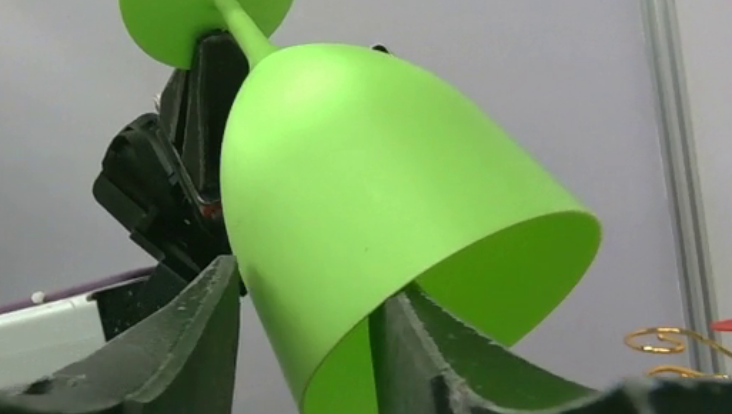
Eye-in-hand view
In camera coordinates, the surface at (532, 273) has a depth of 6.7 in.
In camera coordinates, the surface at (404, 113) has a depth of 5.7 in.
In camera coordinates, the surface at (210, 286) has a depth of 4.6 in.
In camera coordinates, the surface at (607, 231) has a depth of 34.8 in.
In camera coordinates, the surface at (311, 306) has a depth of 5.1 in.
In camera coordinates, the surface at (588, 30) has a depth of 34.6 in.
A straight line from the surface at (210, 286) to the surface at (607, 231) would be 33.4 in long.
